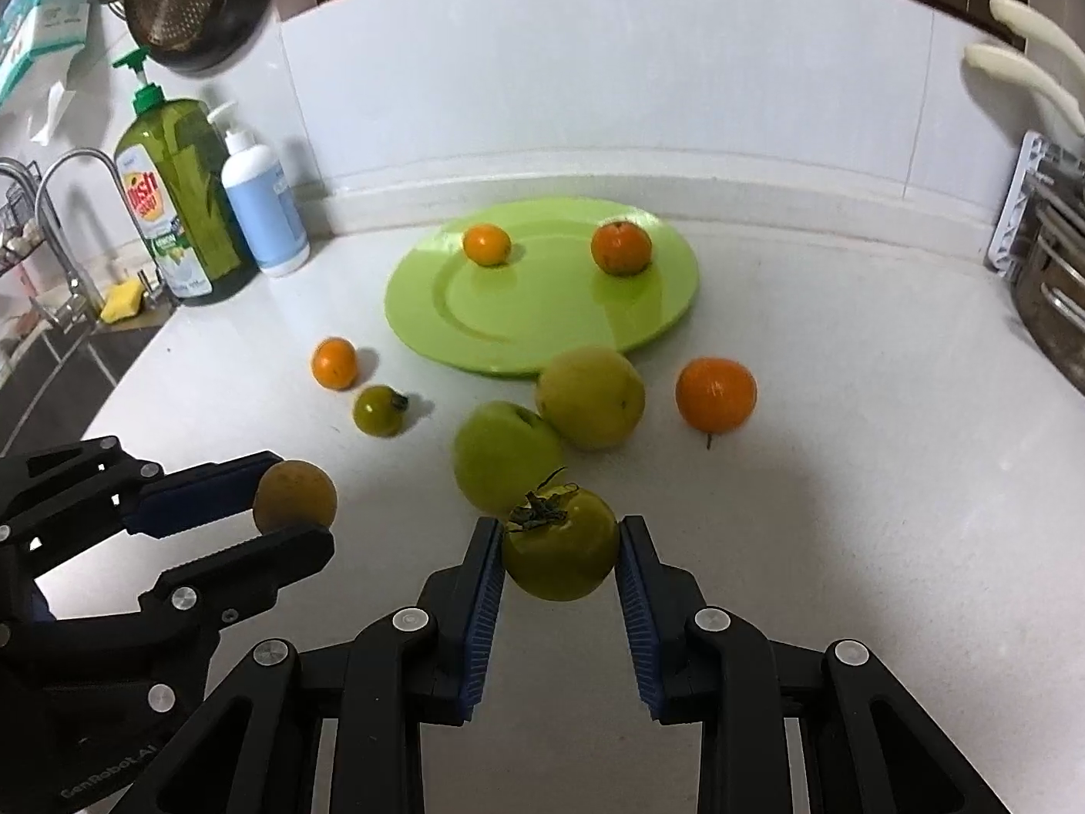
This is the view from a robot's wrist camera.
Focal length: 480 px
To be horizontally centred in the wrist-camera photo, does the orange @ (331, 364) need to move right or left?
right
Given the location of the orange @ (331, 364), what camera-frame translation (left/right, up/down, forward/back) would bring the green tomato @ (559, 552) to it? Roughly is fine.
left 0.14 m, up 0.06 m, forward 0.16 m
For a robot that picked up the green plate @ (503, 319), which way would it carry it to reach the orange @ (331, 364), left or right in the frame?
left
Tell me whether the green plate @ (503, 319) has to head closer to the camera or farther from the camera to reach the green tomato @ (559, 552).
closer
